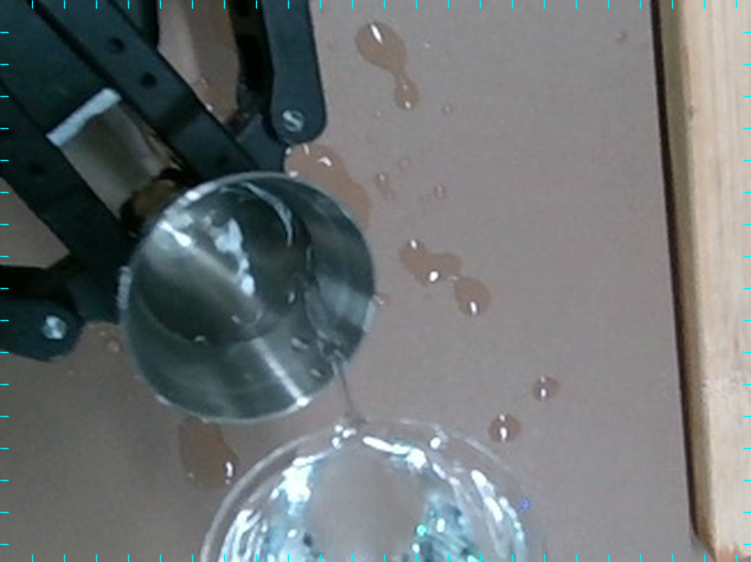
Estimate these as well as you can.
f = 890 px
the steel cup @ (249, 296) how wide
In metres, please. I'd put it at 0.043 m.
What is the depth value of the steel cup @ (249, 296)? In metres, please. Somewhere near 0.157 m.
